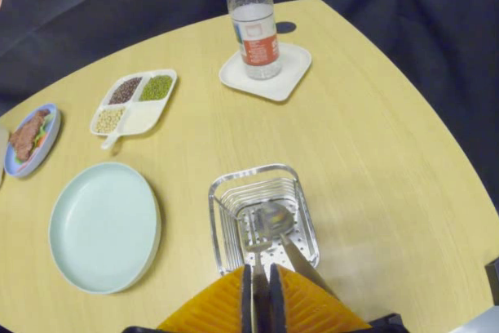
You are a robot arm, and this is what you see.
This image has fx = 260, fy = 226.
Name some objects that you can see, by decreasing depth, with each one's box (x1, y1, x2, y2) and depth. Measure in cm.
- white square plate: [219, 41, 311, 102]; 42.9 cm
- white divided tray: [90, 69, 178, 137]; 40.1 cm
- light blue plate: [48, 162, 161, 294]; 29.8 cm

